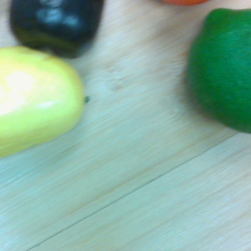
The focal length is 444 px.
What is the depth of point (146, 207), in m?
0.301
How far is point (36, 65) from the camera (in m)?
0.247
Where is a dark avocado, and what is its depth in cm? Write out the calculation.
Location: (56, 22)
Endpoints: (10, 28), (98, 28)
Apparent size = 98 - 10 = 88 px
True size ~ 5.1 cm
Depth = focal length * true size / apparent size = 444 * 5.1 / 88 = 25.7 cm
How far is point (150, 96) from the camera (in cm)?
30.3
